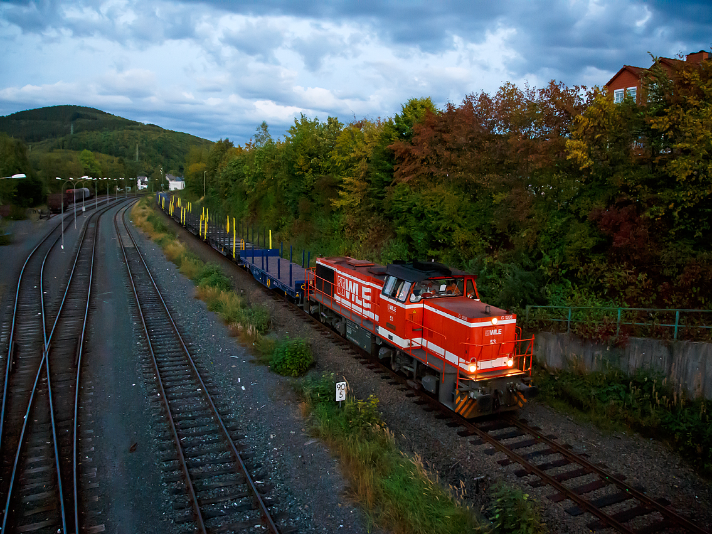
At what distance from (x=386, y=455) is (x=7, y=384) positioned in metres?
9.50

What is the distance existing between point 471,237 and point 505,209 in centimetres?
232

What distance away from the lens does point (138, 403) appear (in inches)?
427

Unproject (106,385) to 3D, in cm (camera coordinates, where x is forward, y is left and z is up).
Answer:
(1173, 624, -296)

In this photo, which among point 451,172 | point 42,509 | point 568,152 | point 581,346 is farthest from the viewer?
point 451,172

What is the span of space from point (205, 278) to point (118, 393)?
1163 centimetres

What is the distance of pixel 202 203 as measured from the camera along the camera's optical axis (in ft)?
233

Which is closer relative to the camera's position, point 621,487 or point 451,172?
point 621,487

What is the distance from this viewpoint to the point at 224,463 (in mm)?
8554

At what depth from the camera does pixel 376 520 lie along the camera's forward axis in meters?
7.14

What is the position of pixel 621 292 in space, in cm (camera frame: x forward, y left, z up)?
(1292, -730, -71)

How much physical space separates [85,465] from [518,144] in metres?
14.5

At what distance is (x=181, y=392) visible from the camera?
11.5 meters

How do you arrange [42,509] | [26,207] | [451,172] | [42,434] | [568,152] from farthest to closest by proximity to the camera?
1. [26,207]
2. [451,172]
3. [568,152]
4. [42,434]
5. [42,509]

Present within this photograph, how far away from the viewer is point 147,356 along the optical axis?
13.8m

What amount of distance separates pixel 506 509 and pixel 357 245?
67.8ft

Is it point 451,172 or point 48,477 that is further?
point 451,172

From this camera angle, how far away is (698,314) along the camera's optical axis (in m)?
11.5

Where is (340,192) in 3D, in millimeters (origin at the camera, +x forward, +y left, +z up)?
(28217, 942, 4457)

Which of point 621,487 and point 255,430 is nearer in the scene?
point 621,487

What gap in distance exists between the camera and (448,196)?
19142mm

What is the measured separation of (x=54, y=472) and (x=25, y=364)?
21.0 feet

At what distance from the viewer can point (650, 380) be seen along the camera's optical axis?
1095cm
